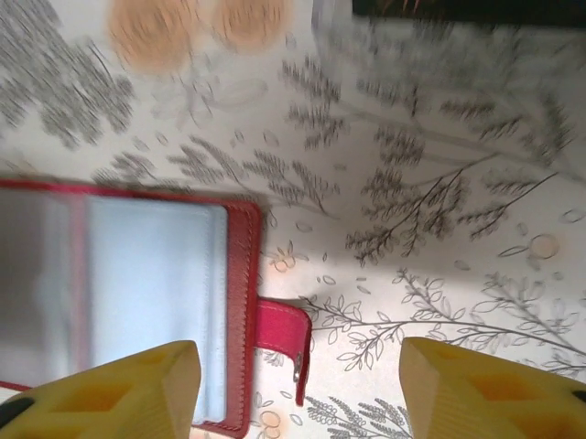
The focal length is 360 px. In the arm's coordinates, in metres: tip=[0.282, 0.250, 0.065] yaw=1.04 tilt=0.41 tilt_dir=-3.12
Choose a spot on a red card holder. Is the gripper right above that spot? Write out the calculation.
Red card holder: at (263, 324)
Where the gripper would land: (327, 295)
Error right in the image ≈ -0.026 m
Error up in the image ≈ -0.014 m
Image right, in the arm's axes = (cos(yaw), sin(yaw)) = (cos(1.04), sin(1.04)) = (0.506, 0.862)
Image up, in the arm's axes = (-sin(yaw), cos(yaw)) = (-0.862, 0.506)
Move = error right × image right + error up × image up = -0.026 × (0.506, 0.862) + (-0.014) × (-0.862, 0.506) = (-0.001, -0.029) m
Goal = tip + move = (0.282, 0.250) + (-0.001, -0.029) = (0.281, 0.221) m
Distance to move = √((-0.001)² + (-0.029)²) = 0.029 m
Lined up (within 0.02 m)? 0.029 ≥ 0.02, so no
